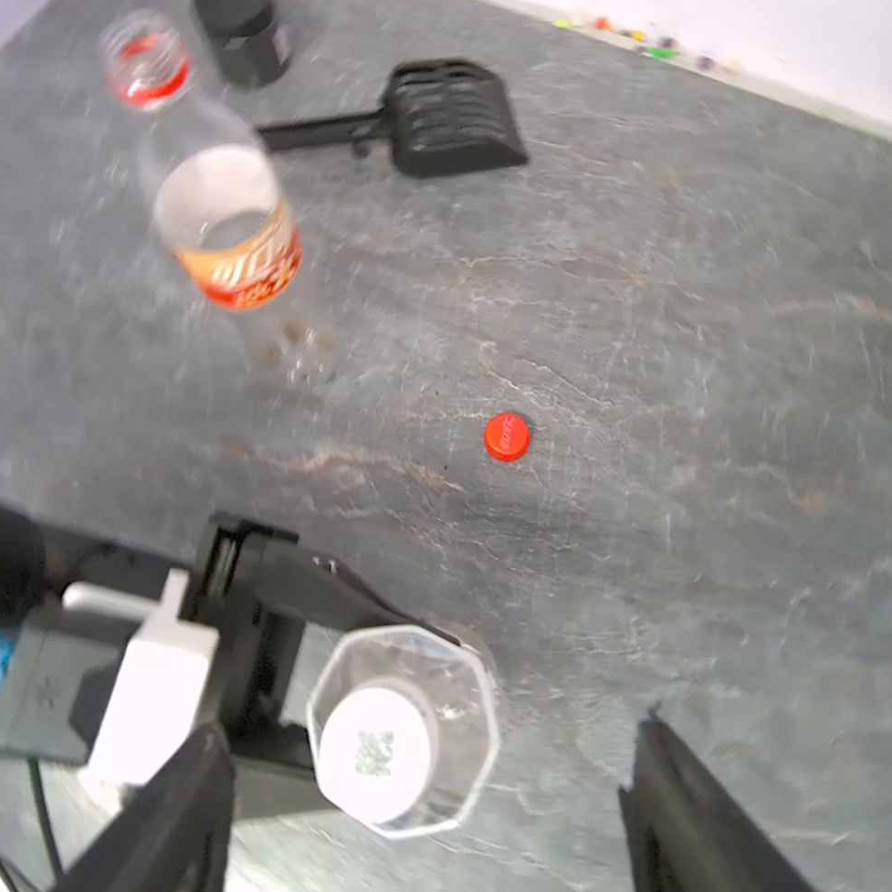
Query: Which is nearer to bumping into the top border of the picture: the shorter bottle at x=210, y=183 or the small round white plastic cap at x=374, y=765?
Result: the shorter bottle
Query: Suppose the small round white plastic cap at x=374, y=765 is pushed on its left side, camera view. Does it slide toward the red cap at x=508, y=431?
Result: yes
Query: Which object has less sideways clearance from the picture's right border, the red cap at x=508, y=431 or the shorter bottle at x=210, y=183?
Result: the red cap
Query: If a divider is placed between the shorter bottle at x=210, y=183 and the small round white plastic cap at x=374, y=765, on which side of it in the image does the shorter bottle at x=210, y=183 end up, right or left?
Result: left
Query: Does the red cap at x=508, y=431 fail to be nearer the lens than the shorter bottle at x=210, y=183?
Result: yes
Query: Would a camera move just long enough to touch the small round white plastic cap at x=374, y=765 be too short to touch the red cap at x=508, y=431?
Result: yes
